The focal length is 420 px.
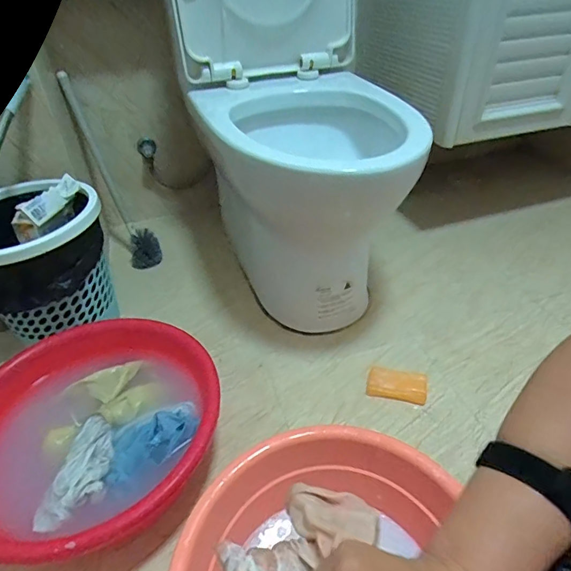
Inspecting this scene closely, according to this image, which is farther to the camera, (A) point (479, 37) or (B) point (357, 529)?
(A) point (479, 37)

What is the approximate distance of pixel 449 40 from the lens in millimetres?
851

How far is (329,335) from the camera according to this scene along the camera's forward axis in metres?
0.86

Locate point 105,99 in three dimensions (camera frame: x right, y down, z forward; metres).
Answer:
(-0.453, -0.468, 1.064)

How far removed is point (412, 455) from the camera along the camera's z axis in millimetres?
527

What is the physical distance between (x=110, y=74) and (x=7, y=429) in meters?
0.84

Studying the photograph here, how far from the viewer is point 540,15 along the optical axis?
807mm

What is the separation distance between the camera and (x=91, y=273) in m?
0.79

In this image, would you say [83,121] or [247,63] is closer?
[247,63]

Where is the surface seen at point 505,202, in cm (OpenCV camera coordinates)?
(69.1, -26.2, 133.0)

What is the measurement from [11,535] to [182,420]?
24.0cm

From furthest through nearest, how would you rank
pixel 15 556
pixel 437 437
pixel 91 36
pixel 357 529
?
pixel 91 36 → pixel 437 437 → pixel 15 556 → pixel 357 529

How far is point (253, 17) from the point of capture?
831mm

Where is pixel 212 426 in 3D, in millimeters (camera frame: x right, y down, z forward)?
(-100, 192, 578)

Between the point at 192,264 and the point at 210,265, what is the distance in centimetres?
4.7

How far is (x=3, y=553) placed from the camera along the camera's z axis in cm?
45.0

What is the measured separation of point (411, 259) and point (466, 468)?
54.7 centimetres

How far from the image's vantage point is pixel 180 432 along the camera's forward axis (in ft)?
1.95

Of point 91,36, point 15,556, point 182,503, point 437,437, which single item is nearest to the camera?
point 15,556

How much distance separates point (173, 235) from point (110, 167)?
0.26m

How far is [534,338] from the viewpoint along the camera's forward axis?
0.83 m

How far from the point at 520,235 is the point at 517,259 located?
0.303 feet

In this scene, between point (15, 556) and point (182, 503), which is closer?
point (15, 556)
